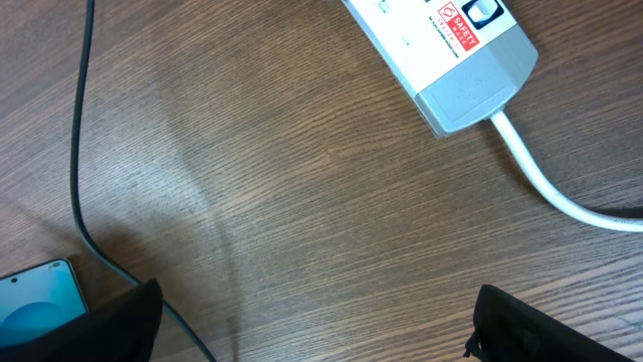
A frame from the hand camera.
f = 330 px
The surface at <449, 337> sits 21.4 cm from the camera.
The distance between the lens and the surface at <302, 186> is 22.3 cm.
The estimated distance from the surface at <449, 337> to the surface at <569, 312> is 7.3 cm.
In this image, the depth of the surface at <569, 312> is roughly 19.9 cm.
The surface at <463, 45> is at a depth of 17.4 cm.
Going straight from the surface at <302, 186> to the surface at <191, 183> covers 8.4 cm.
